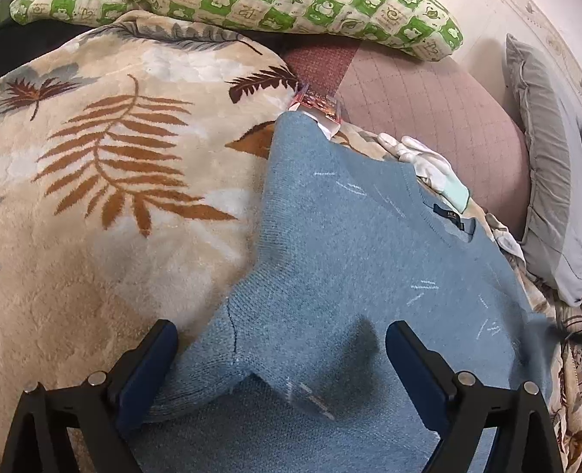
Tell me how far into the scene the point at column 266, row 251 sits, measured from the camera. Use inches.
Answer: Approximately 5 in.
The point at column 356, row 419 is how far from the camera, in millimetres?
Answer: I'd say 103 mm.
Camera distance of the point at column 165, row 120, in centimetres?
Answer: The camera is 18 cm from the point at column 165, row 120.
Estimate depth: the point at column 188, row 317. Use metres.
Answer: Around 0.11 m.
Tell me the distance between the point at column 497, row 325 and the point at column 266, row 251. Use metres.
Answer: About 0.25 m apart.
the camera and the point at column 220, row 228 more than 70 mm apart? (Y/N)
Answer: Y
